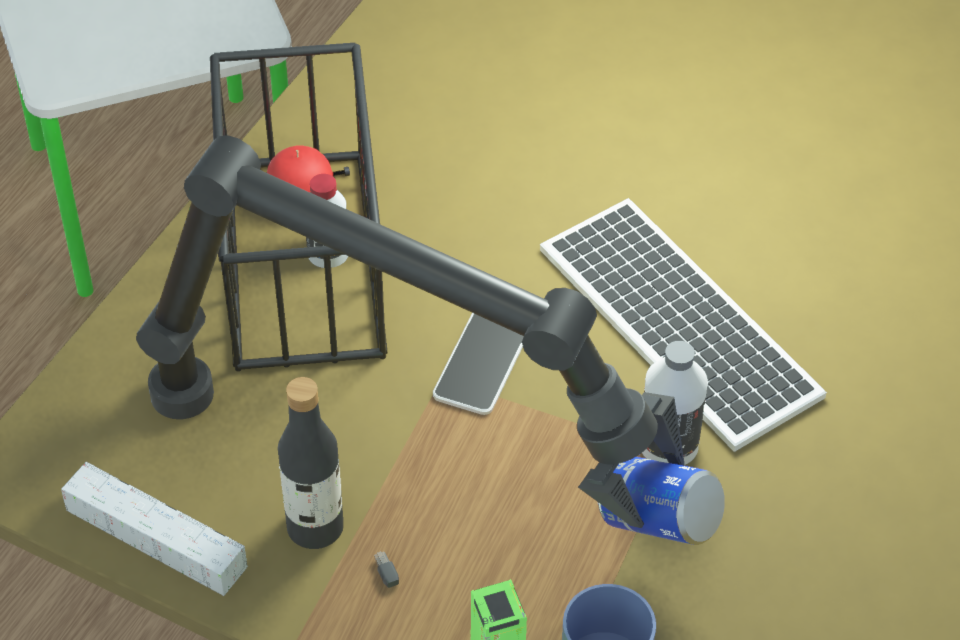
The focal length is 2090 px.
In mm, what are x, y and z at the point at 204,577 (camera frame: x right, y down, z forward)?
(-282, 263, 2142)

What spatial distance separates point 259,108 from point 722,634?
2.08 meters

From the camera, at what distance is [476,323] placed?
2373 millimetres

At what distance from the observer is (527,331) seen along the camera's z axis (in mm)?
1934

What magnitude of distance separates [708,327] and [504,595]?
54.8 cm

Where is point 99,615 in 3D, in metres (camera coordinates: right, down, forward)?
(-0.588, 0.456, 3.234)

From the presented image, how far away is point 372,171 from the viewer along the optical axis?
7.475 feet

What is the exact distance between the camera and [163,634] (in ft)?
10.54

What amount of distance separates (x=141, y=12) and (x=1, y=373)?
65.5cm

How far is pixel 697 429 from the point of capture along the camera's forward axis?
2.22 metres

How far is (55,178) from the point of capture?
3430mm

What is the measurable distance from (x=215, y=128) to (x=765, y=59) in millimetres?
755

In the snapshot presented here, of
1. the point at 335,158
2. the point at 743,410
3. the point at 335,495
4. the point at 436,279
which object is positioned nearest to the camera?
the point at 436,279

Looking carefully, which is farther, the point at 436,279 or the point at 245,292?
the point at 245,292

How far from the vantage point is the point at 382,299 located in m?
2.27

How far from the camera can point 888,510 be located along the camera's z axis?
7.283 ft

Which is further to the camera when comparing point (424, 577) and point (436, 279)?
point (424, 577)
